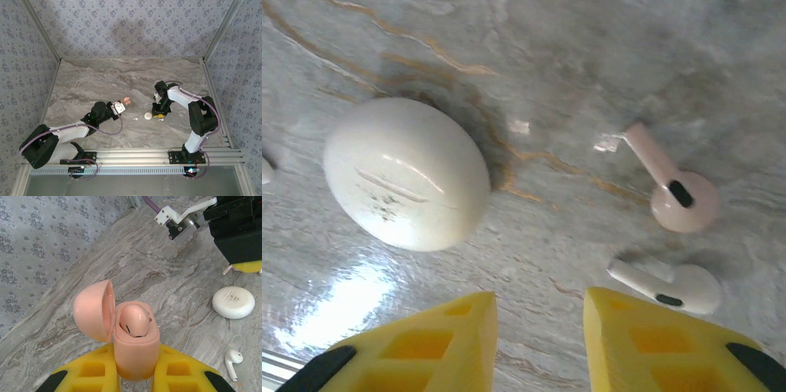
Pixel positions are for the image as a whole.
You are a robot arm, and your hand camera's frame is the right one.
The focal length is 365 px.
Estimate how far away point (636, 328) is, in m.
0.070
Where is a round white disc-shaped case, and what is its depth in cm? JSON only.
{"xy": [406, 172], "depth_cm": 9.3}
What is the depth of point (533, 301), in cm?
14.4
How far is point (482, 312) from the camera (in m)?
0.077
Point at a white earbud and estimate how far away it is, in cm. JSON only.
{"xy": [670, 289], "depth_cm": 10.7}
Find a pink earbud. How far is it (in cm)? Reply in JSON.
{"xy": [676, 192], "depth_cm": 9.7}
